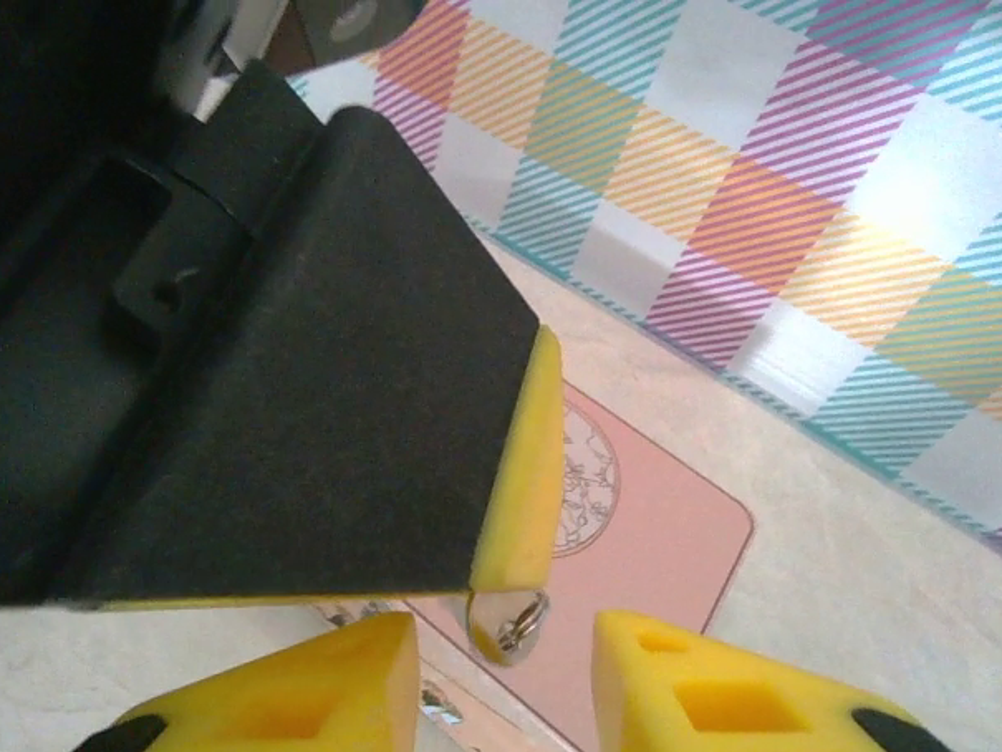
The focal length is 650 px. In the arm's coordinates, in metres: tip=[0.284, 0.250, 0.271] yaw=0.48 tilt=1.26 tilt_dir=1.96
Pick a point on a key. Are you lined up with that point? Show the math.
Key: pixel (512, 625)
Where the gripper would land if it went straight down: (504, 645)
Offset right in the image ≈ 0.003 m
Offset up in the image ≈ 0.005 m
Image right, in the arm's axes = (cos(yaw), sin(yaw)) = (cos(0.48), sin(0.48)) = (0.887, 0.462)
Image up, in the arm's axes = (-sin(yaw), cos(yaw)) = (-0.462, 0.887)
Move = offset right × image right + offset up × image up = 0.003 × (0.887, 0.462) + 0.005 × (-0.462, 0.887) = (0.000, 0.006) m
Target = tip + move = (0.284, 0.250) + (0.000, 0.006) = (0.284, 0.256) m
Length of the move = √(0.000² + 0.006²) = 0.006 m
Lined up (within 0.02 m)? 0.006 < 0.02, so yes
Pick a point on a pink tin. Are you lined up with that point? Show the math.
Pink tin: pixel (651, 530)
Where the gripper would land if it went straight down: (504, 645)
Offset right in the image ≈ 0.129 m
Offset up in the image ≈ 0.150 m
Image right, in the arm's axes = (cos(yaw), sin(yaw)) = (cos(0.48), sin(0.48)) = (0.887, 0.462)
Image up, in the arm's axes = (-sin(yaw), cos(yaw)) = (-0.462, 0.887)
Move = offset right × image right + offset up × image up = 0.129 × (0.887, 0.462) + 0.150 × (-0.462, 0.887) = (0.045, 0.193) m
Target = tip + move = (0.284, 0.250) + (0.045, 0.193) = (0.329, 0.443) m
Length of the move = √(0.045² + 0.193²) = 0.198 m
Lined up (within 0.02 m)? 0.198 ≥ 0.02, so no
